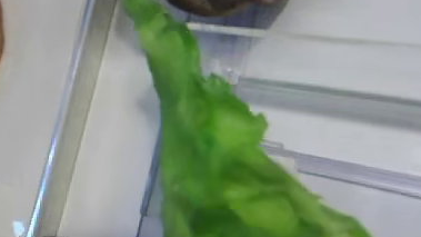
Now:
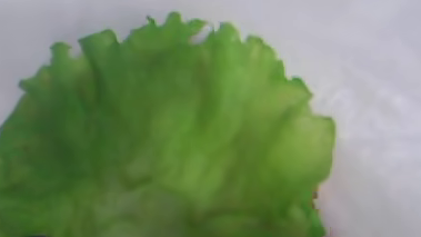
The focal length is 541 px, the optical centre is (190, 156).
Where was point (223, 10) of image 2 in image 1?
out of view
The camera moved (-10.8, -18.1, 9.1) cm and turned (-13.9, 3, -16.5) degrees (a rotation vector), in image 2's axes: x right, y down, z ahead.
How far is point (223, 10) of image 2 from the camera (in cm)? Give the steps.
Match in image 1: out of view, so can't triangulate
Depth ≈ 16.4 cm
